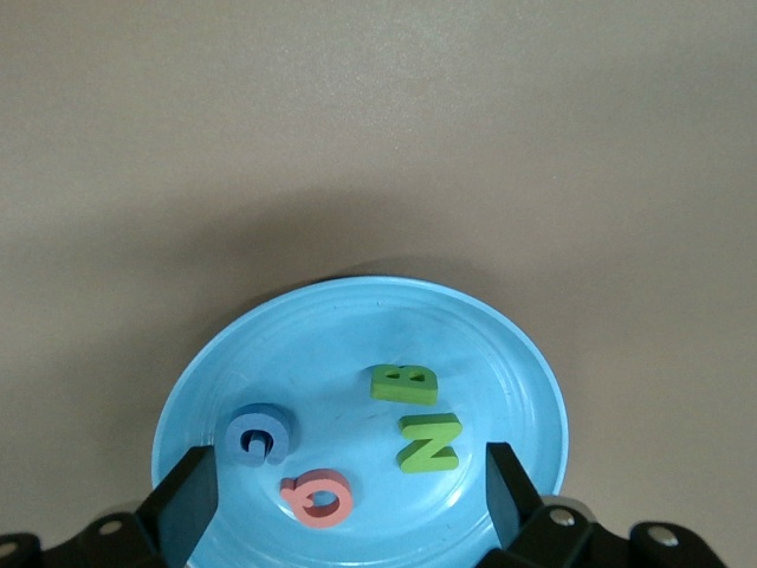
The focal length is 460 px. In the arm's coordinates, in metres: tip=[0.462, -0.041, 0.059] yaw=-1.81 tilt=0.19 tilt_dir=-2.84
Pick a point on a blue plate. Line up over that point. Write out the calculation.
Blue plate: pixel (301, 354)
Where the gripper would land: (344, 373)
Offset right in the image: about -0.020 m
Offset up in the image: about 0.012 m
Image right, in the arm's axes = (cos(yaw), sin(yaw)) = (cos(-1.81), sin(-1.81)) = (-0.237, -0.972)
Image up, in the arm's axes = (-sin(yaw), cos(yaw)) = (0.972, -0.237)
Move = offset right * image right + offset up * image up = -0.020 * (-0.237, -0.972) + 0.012 * (0.972, -0.237) = (0.016, 0.017) m
Target = tip + move = (0.462, -0.041) + (0.016, 0.017) = (0.478, -0.024) m
Distance to move = sqrt(0.016^2 + 0.017^2) = 0.023 m
Lined up to begin with (within 0.02 m)? 0.023 >= 0.02, so no
